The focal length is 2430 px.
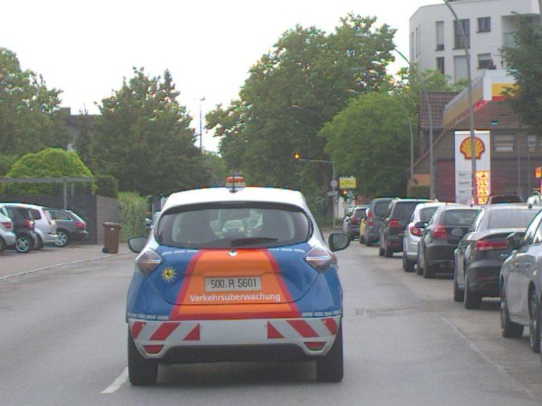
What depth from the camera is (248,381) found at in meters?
18.9

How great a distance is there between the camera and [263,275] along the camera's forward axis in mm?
18343

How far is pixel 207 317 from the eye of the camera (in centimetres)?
1830

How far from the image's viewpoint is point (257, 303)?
1835cm

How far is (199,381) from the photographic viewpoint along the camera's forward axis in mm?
19384

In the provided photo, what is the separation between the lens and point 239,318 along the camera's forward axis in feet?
59.9
